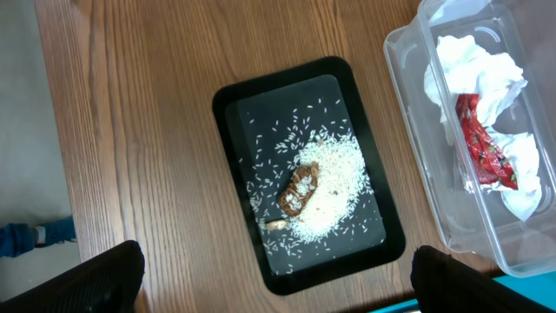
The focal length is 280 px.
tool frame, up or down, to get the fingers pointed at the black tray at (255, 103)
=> down
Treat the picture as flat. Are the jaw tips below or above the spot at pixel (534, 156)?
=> below
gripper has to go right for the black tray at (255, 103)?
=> no
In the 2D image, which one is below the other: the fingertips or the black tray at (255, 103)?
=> the fingertips
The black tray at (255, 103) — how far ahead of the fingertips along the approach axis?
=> about 319mm
